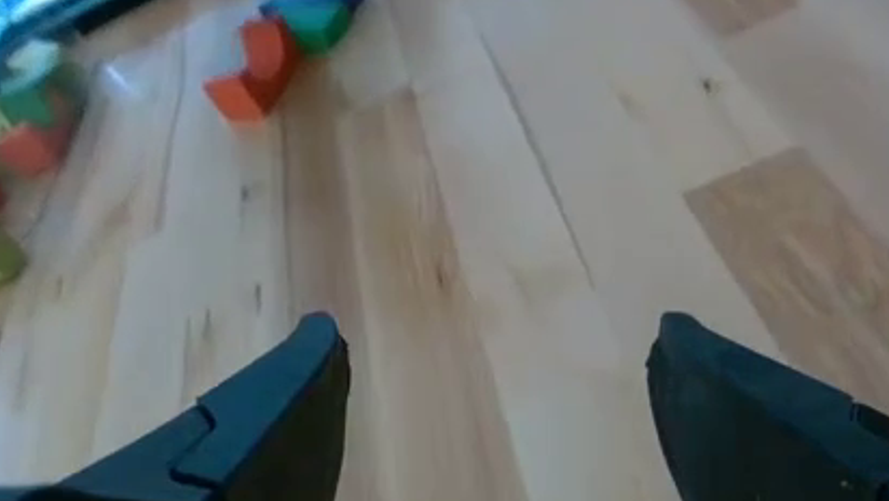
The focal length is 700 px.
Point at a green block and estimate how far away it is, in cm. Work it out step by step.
Pixel: (318, 20)
Edge pixels: (290, 30), (346, 30)
Size in the image = 346 - 290 = 56 px
Physical size ~ 3.5 cm
Distance = focal length * physical size / size in the image = 700 * 3.5 / 56 = 43.8 cm
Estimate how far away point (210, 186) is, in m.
0.388
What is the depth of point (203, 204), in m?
0.379
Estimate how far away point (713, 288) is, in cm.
23.2
